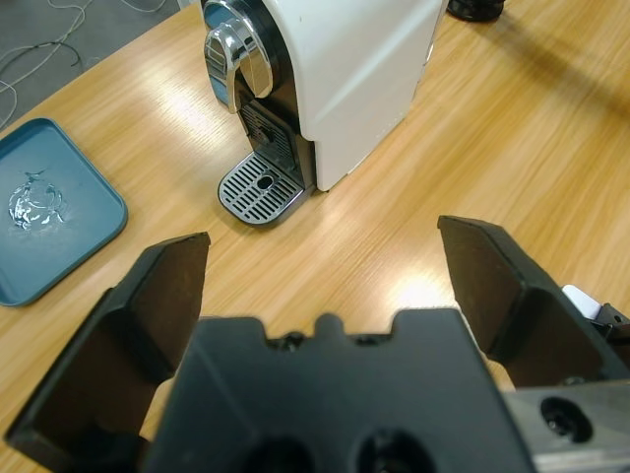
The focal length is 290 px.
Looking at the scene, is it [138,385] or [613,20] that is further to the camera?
[613,20]

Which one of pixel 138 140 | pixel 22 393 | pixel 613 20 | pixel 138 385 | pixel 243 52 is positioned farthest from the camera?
pixel 613 20

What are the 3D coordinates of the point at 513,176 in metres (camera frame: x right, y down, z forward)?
(0.243, -0.100, 0.369)

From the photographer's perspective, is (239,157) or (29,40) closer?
(239,157)

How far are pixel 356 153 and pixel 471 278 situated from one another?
28.2 centimetres

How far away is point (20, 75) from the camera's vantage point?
1.487 meters

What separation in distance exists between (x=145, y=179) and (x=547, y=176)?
51.1cm

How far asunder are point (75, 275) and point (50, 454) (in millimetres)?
359

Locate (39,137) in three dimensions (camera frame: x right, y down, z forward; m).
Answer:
(-0.387, -0.162, 0.390)

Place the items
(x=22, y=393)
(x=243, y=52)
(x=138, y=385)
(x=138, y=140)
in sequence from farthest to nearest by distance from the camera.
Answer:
1. (x=138, y=140)
2. (x=22, y=393)
3. (x=243, y=52)
4. (x=138, y=385)

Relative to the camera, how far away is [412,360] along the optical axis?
0.050 metres

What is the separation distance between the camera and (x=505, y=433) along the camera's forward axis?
0.040 m

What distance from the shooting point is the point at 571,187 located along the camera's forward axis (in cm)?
36.3

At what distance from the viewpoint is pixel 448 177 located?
0.370 m

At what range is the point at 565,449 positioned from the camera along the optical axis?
0.041 m

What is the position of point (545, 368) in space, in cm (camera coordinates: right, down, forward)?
(5.5, 2.8, 7.1)

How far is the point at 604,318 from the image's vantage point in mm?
288

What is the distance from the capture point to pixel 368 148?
0.366 metres

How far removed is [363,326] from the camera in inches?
12.16

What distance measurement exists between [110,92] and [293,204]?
0.340 meters

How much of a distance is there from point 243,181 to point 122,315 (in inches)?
11.48

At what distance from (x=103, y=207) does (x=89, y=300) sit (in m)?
0.114
